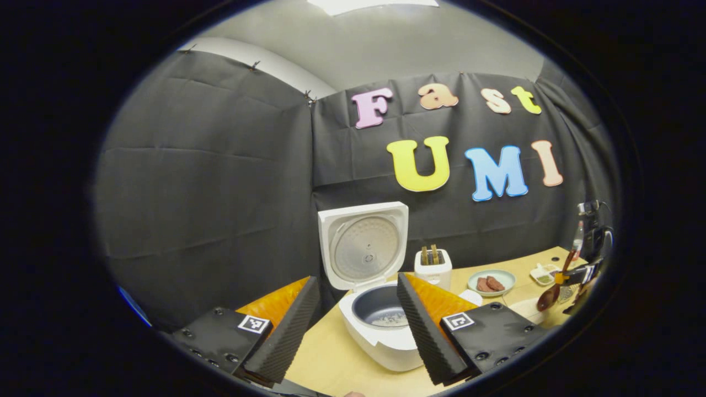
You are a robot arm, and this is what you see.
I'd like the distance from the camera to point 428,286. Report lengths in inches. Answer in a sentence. Point 428,286 lies at roughly 4.4in from the camera.
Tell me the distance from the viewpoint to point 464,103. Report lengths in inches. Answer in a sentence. Seen from the camera, point 464,103 lies at a depth of 29.7in.
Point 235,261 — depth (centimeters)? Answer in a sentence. The distance between the lens and point 235,261 is 60.6cm.
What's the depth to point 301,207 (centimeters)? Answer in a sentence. Seen from the camera, point 301,207 lies at a depth of 105.3cm.
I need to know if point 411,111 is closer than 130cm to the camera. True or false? True.
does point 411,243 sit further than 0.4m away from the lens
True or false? True.
